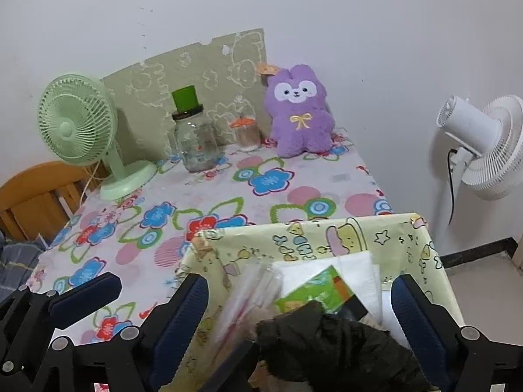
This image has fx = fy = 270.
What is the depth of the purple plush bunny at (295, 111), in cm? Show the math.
Actual size ≈ 11.8 cm
Edges: (271, 116), (325, 105)
Size in the image = √((325 − 271)² + (116 − 105)²) = 55 px
Depth = focal length × actual size / size in the image = 270 × 11.8 / 55 = 57.9 cm
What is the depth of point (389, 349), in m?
0.15
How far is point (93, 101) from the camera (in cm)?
38.6
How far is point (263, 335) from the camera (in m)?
0.14
